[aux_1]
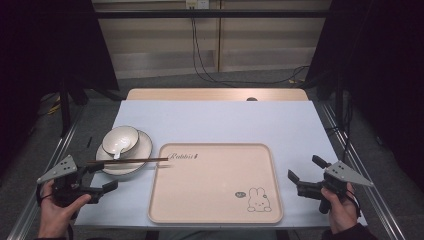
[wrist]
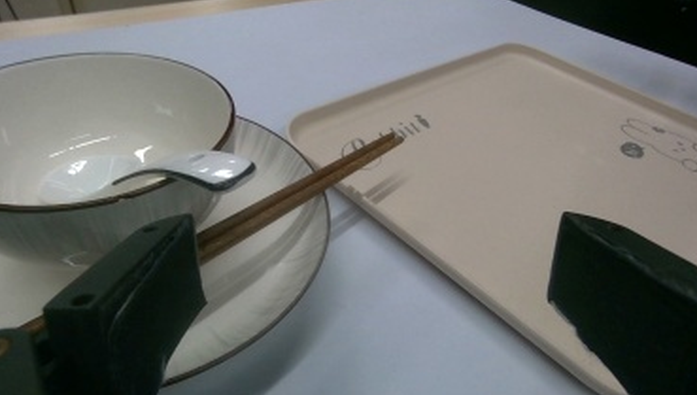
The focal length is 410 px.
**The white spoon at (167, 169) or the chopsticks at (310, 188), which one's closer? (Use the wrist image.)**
the white spoon

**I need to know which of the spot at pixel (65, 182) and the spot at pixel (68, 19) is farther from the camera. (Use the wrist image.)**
The spot at pixel (68, 19) is the more distant one.

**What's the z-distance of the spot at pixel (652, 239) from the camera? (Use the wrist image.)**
11.1 inches.

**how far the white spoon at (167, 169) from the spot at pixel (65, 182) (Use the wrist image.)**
About 3.7 inches.

